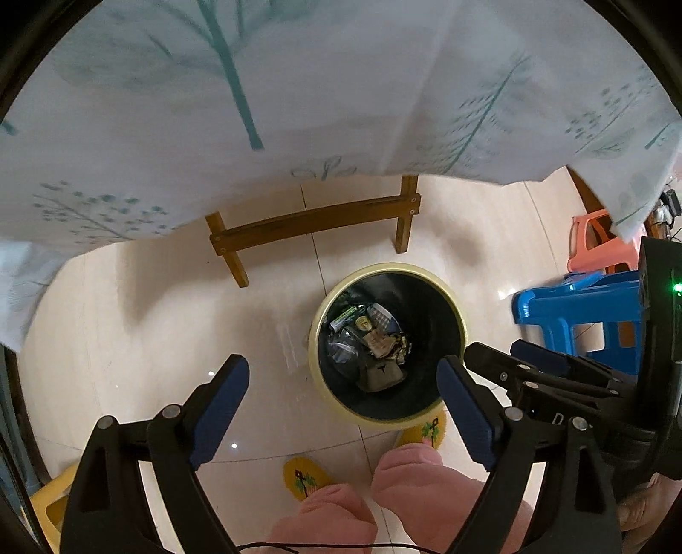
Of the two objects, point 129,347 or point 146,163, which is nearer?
point 146,163

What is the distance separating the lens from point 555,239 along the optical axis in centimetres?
69.4

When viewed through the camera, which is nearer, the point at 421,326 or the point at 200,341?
the point at 421,326

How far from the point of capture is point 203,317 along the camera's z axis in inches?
22.48

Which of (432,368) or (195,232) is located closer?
(432,368)

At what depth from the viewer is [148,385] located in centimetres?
52.5

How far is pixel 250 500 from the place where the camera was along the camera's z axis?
0.49 m

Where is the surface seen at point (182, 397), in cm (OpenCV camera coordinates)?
(-39.3, 27.3, 53.1)

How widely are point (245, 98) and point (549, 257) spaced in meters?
0.96

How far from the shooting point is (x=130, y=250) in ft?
1.90

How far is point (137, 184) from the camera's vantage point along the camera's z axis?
0.09 m

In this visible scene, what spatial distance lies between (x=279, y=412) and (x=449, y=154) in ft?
1.94

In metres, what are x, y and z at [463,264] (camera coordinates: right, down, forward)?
(0.329, -0.064, 0.641)

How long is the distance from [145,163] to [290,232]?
1.320 feet

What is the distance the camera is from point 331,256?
0.62 m

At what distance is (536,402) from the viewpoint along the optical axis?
8.3 centimetres

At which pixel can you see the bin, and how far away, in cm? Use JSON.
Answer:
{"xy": [386, 345], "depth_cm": 52.6}

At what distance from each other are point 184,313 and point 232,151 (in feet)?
1.95
